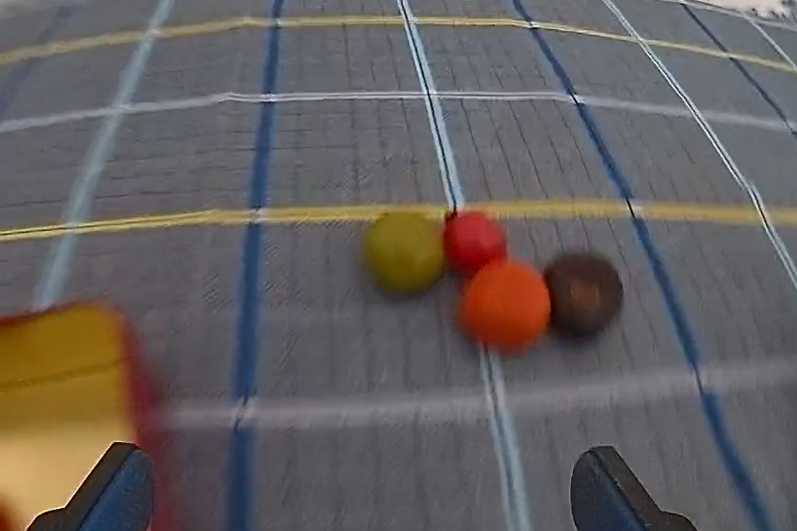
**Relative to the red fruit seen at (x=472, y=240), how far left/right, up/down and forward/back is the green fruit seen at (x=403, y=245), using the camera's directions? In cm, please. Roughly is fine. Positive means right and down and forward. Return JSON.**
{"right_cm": -3, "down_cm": 0, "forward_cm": -1}

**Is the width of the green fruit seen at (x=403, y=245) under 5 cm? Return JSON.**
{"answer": true}

